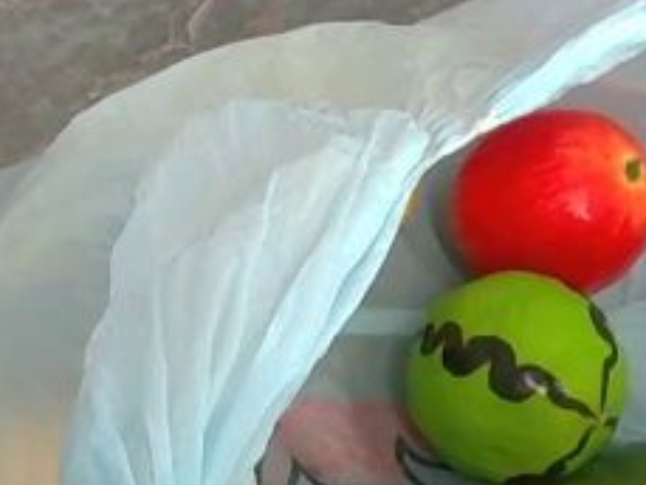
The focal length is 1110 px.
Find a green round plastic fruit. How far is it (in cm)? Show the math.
Position in the image: (520, 373)
Opposite edges: (410, 376), (627, 376)
Size in pixels = 627 − 410 = 217 px
Real size ≈ 7.9 cm
Distance = focal length × real size ÷ size in pixels = 1110 × 7.9 ÷ 217 = 40.4 cm
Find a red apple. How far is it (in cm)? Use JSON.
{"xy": [557, 198], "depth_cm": 42.6}
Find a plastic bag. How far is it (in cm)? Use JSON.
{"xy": [125, 331], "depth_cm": 13.6}
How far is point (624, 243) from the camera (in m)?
0.435
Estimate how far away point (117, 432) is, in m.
0.130
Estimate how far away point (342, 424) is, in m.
0.446
